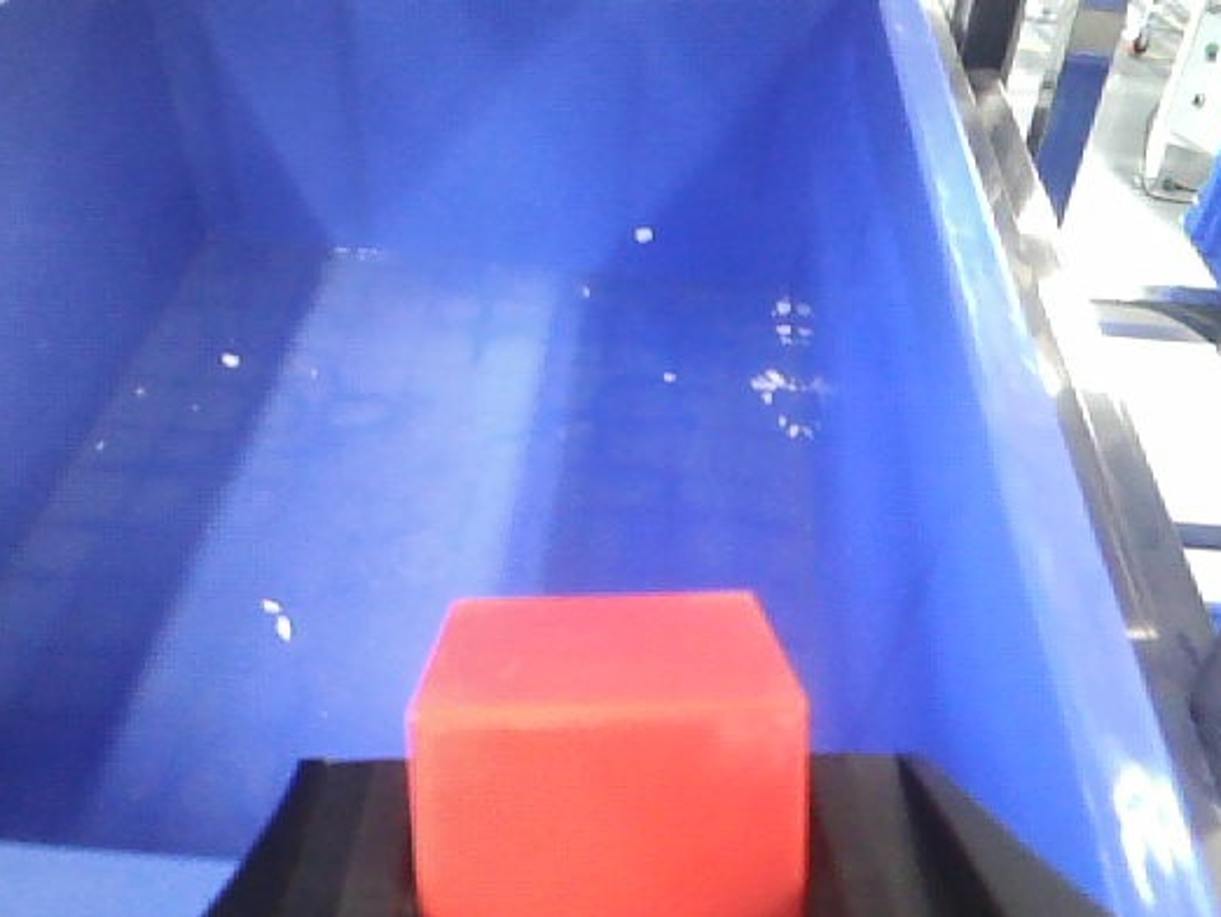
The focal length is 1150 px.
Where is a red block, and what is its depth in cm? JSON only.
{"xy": [611, 747], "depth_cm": 9.7}
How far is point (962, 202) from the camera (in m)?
0.350
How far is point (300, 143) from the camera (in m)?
0.577
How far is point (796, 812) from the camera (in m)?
0.100
